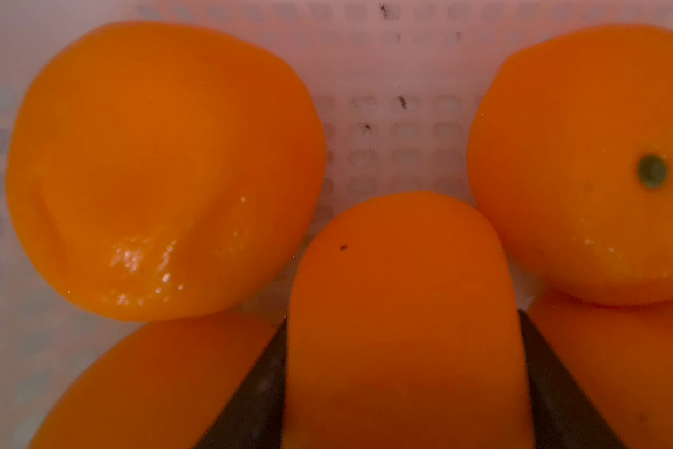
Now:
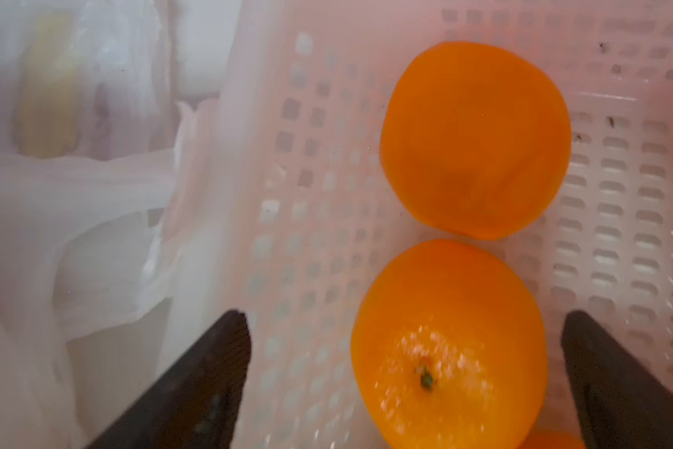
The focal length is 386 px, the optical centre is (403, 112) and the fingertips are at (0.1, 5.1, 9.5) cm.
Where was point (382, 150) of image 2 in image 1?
[14, 220]
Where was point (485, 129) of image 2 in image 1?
[156, 158]
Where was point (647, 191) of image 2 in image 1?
[445, 182]
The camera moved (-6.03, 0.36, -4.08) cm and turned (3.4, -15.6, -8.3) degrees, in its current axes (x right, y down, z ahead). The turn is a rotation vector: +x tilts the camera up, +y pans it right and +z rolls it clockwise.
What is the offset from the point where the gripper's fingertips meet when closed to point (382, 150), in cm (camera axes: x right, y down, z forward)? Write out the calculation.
In image 1: (14, 220)
Lens distortion: small
Without the rotation = (14, 220) rotated by (-3.4, 15.6, 8.3) degrees = (170, 181)
Parallax in x = 170 − 382 = -212 px
Pixels from centre = 170 − 403 = -233 px
Depth = (focal length × move right − pixels from centre × move ahead) ÷ parallax = (386 × (-6.03) − (-233) × (-4.08)) ÷ (-212) = (-2327.58 − 950.64) ÷ (-212) = -3278.22 ÷ (-212) = 15.5 cm
Right of the camera = (x − centre x) × depth ÷ focal length = (382 − 403) × 15.5 ÷ 386 = -0.8 cm
Down from the camera = (y − centre y) × depth ÷ focal length = (150 − 112) × 15.5 ÷ 386 = 1.5 cm
Offset = (right, down, depth) − fingertips = (-0.8, 1.5, 15.5) − (0.1, 5.1, 9.5) = (-0.9, -3.6, 6.0) cm
Between the fingers? no
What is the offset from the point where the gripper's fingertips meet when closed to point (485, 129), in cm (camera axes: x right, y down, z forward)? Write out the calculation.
In image 1: (156, 158)
Lens distortion: small
Without the rotation = (156, 158) rotated by (-3.4, 15.6, 8.3) degrees = (279, 149)
Parallax in x = 279 − 485 = -206 px
Pixels from centre = 279 − 403 = -124 px
Depth = (focal length × move right − pixels from centre × move ahead) ÷ parallax = (386 × (-6.03) − (-124) × (-4.08)) ÷ (-206) = (-2327.58 − 505.92) ÷ (-206) = -2833.5 ÷ (-206) = 13.8 cm
Right of the camera = (x − centre x) × depth ÷ focal length = (485 − 403) × 13.8 ÷ 386 = 2.9 cm
Down from the camera = (y − centre y) × depth ÷ focal length = (129 − 112) × 13.8 ÷ 386 = 0.6 cm
Offset = (right, down, depth) − fingertips = (2.9, 0.6, 13.8) − (0.1, 5.1, 9.5) = (2.8, -4.5, 4.3) cm
Between the fingers? no
